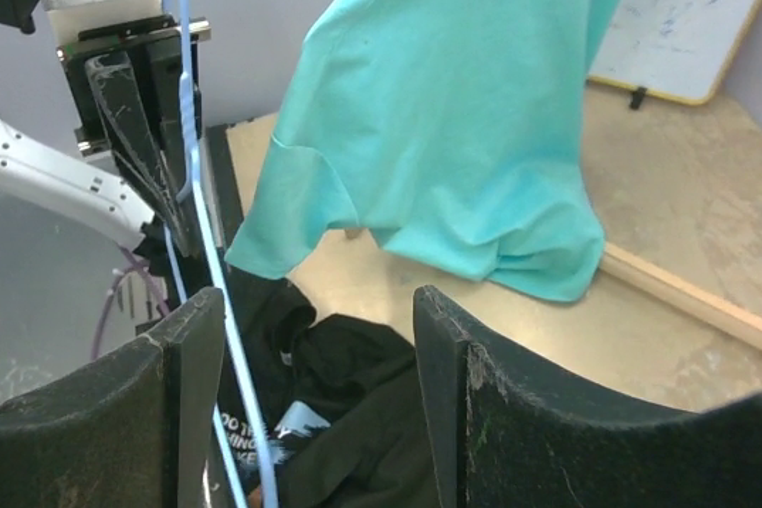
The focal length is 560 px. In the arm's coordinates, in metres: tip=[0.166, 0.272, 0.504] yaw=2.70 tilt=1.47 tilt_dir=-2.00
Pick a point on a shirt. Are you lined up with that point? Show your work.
Shirt: at (356, 440)
Where the gripper would land if it went straight down: (388, 503)
Error right in the picture ≈ -0.027 m
Error up in the picture ≈ 0.057 m
Picture right, in the arm's axes = (cos(yaw), sin(yaw)) = (cos(2.70), sin(2.70)) = (-0.904, 0.427)
Picture up, in the arm's axes = (-sin(yaw), cos(yaw)) = (-0.427, -0.904)
Move = error right × picture right + error up × picture up = -0.027 × (-0.904, 0.427) + 0.057 × (-0.427, -0.904) = (0.000, -0.063) m
Goal = tip + move = (0.166, 0.272) + (0.000, -0.063) = (0.166, 0.209) m
Length of the move = √(0.000² + (-0.063)²) = 0.063 m
Lined up (within 0.02 m)? 0.063 ≥ 0.02, so no
